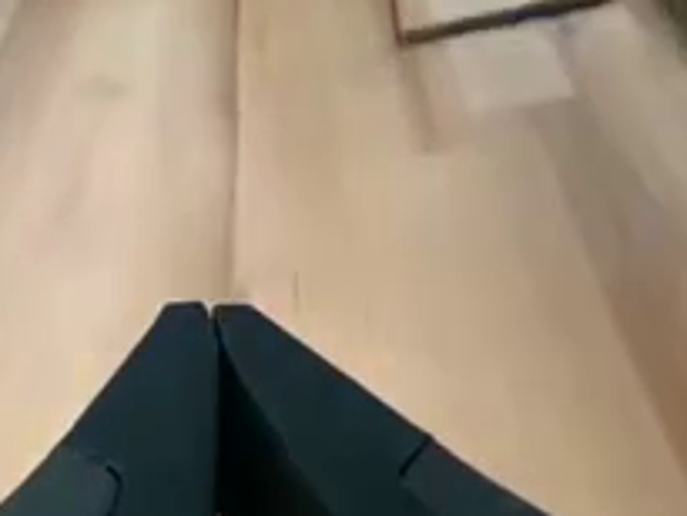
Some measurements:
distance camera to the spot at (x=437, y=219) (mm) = 389
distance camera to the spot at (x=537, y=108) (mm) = 440
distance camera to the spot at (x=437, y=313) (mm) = 351
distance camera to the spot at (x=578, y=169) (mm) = 403
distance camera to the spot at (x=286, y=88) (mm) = 486
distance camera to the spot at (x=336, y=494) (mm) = 71
